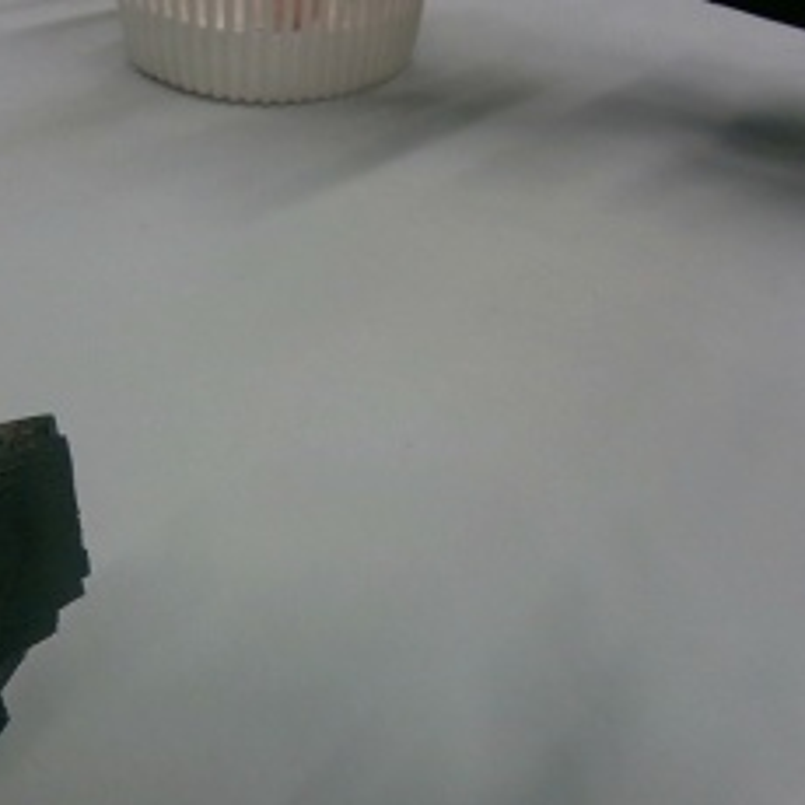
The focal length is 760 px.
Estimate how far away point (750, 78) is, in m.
0.43
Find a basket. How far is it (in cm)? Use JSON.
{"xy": [267, 43], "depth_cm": 31.1}
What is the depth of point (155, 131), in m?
0.31
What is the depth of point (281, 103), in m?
0.34
